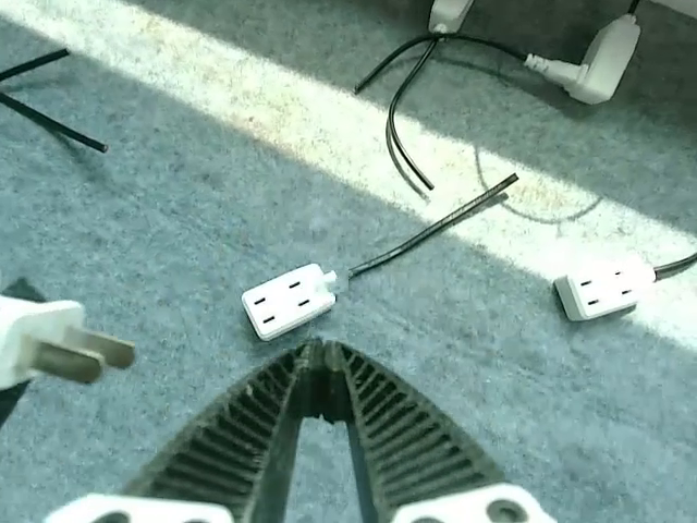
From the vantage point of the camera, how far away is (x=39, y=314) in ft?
0.317

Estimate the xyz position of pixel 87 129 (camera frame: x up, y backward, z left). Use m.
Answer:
(0.087, -0.323, 0.179)

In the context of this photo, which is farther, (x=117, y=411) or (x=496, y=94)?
(x=496, y=94)

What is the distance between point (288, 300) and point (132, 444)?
0.394ft

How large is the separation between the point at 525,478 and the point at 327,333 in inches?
5.56

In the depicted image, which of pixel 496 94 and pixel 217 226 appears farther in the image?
pixel 496 94

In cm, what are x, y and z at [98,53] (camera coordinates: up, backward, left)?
(14.2, -33.7, 18.0)

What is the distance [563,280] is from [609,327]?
45 mm

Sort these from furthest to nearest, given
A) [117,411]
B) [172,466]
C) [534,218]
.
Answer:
1. [534,218]
2. [117,411]
3. [172,466]

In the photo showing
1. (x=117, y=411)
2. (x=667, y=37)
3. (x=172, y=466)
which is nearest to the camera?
(x=172, y=466)

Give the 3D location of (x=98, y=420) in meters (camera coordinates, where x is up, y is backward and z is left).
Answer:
(-0.090, -0.282, 0.150)

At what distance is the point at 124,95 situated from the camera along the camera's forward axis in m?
0.329

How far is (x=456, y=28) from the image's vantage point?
34.3cm

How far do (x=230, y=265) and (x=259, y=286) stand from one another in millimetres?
23

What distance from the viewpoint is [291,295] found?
0.281m

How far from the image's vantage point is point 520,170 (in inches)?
12.90

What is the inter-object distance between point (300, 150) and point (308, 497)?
211mm

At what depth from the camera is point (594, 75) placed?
31.2 cm

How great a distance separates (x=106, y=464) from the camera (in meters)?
0.277

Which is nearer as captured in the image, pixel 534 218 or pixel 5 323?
pixel 5 323

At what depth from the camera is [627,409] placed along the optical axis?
29.5 cm

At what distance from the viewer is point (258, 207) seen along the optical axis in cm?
31.4

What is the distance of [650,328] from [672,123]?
145 millimetres
